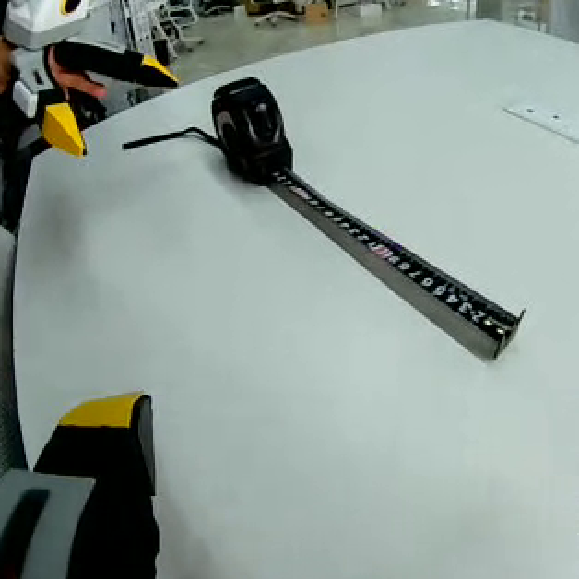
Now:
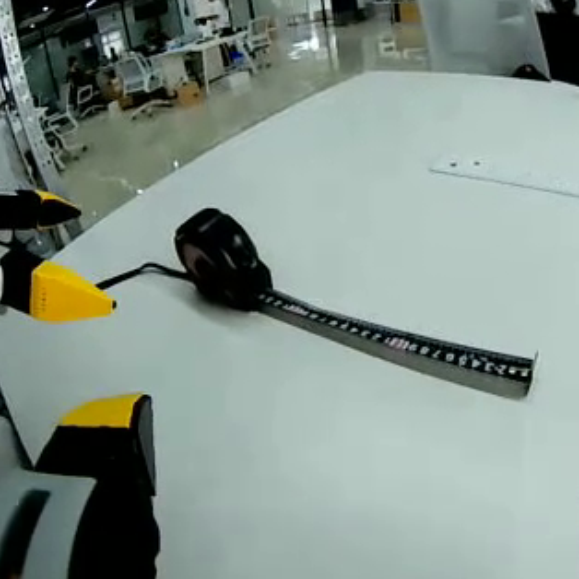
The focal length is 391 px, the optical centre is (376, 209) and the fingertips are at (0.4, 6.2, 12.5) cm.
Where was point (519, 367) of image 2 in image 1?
[498, 320]
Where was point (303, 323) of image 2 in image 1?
[303, 208]
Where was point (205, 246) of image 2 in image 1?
[233, 109]
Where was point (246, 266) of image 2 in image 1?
[267, 138]
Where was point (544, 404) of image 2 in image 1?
[513, 377]
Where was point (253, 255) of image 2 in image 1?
[277, 129]
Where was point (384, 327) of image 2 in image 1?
[374, 230]
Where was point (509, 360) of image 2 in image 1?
[491, 309]
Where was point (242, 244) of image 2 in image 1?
[266, 112]
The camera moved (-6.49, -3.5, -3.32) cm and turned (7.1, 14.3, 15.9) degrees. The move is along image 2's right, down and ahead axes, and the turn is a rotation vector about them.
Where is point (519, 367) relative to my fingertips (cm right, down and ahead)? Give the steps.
Match in image 1: (498, 320)
Lens distortion: too large to triangulate
Estimated depth ≈ 24.4 cm
Right of the camera ≈ 10.0 cm
Down from the camera ≈ 11.0 cm
From the fingertips = (right, down, depth) − fingertips = (10.0, 11.0, 24.4) − (0.4, 6.2, 12.5) = (9.6, 4.8, 11.9) cm
If I closed now, would that point be between the fingertips? no
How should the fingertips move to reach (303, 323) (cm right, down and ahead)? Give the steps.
Match in image 1: (303, 208)
Lens distortion: small
Corrected for the turn = (303, 208) rotated by (-7.1, -14.3, -15.9) degrees = (204, 295)
Parallax in x = 204 − 303 = -99 px
Pixels from centre = 204 − 376 = -172 px
Depth = (focal length × move right − pixels from centre × move ahead) ÷ parallax = (391 × (-6.49) − (-172) × (-3.32)) ÷ (-99) = (-2537.59 − 571.04) ÷ (-99) = -3108.63 ÷ (-99) = 31.4 cm
Right of the camera ≈ -6.1 cm
Down from the camera ≈ 9.6 cm
From the fingertips = (right, down, depth) − fingertips = (-6.1, 9.6, 31.4) − (0.4, 6.2, 12.5) = (-6.5, 3.4, 18.9) cm
If I closed now, would that point be between the fingertips? no
